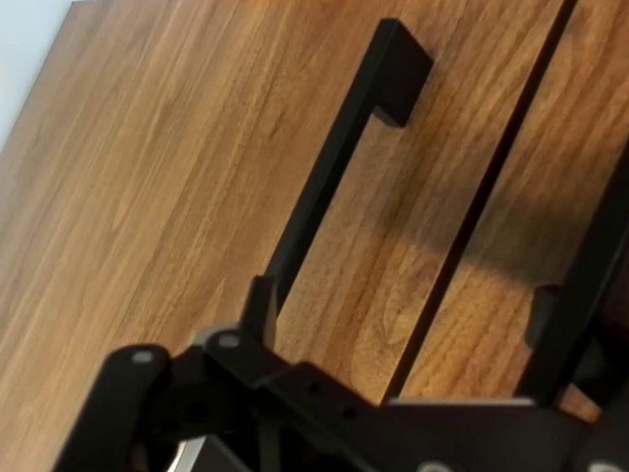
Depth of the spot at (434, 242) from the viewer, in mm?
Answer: 193 millimetres.
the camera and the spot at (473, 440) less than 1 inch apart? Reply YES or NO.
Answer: NO.
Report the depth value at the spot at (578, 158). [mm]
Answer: 169 millimetres.
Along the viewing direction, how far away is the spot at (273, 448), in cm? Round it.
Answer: 10 centimetres.
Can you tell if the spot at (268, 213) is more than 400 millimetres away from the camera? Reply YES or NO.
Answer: NO.
